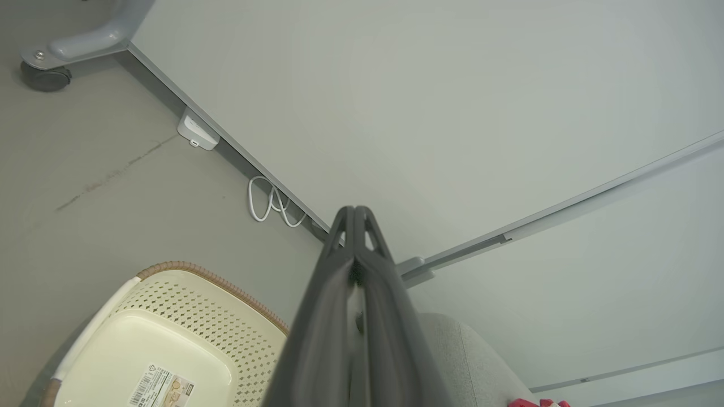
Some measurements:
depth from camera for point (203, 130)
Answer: 68.5 cm
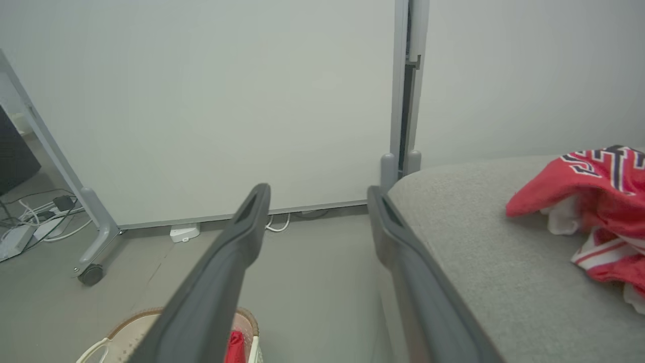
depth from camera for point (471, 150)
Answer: 73.1 cm
